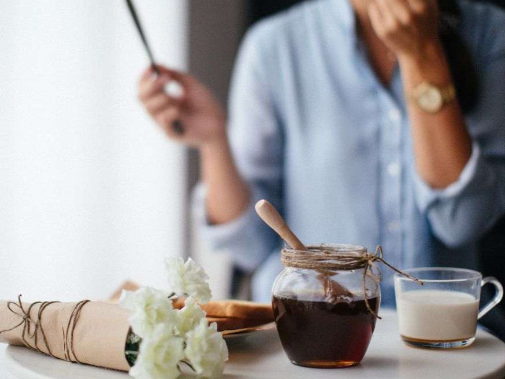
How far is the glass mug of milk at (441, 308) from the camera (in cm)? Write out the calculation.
Edge pixels: (395, 296), (503, 296)
True size ≈ 11.1 cm
Size in pixels = 503 − 395 = 108 px
Focal length ≈ 710 px
Distance = focal length × true size / size in pixels = 710 × 11.1 / 108 = 73.0 cm
